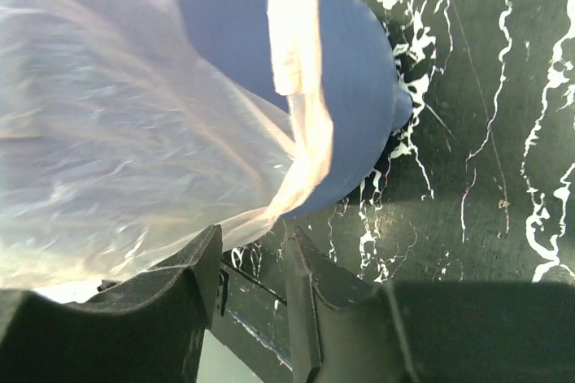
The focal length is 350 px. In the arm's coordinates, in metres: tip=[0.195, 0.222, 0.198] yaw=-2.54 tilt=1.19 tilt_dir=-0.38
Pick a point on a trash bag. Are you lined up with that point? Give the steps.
Trash bag: pixel (114, 150)
Going straight down, the gripper lands at: (458, 214)
Gap right in the picture: about -0.011 m
Gap up in the picture: about 0.033 m
Picture right, in the arm's axes = (cos(yaw), sin(yaw)) = (cos(-2.54), sin(-2.54)) = (-0.824, -0.566)
Picture up, in the arm's axes = (-sin(yaw), cos(yaw)) = (0.566, -0.824)
Move = gap right * picture right + gap up * picture up = -0.011 * (-0.824, -0.566) + 0.033 * (0.566, -0.824) = (0.028, -0.021) m
Target = tip + move = (0.195, 0.222) + (0.028, -0.021) = (0.223, 0.201) m
Distance to move = sqrt(0.028^2 + (-0.021)^2) = 0.035 m
Lined up (within 0.02 m)? 0.035 >= 0.02, so no
